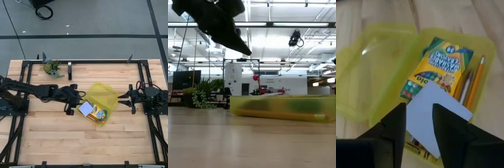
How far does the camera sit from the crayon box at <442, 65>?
Approx. 25.3 centimeters.
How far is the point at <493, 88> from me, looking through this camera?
Approx. 26.4 centimeters.
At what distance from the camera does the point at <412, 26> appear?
Approx. 35.4 centimeters.
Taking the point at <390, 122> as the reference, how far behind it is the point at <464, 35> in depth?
Approx. 20.6 centimeters.
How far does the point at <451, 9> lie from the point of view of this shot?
Approx. 36.5 centimeters.
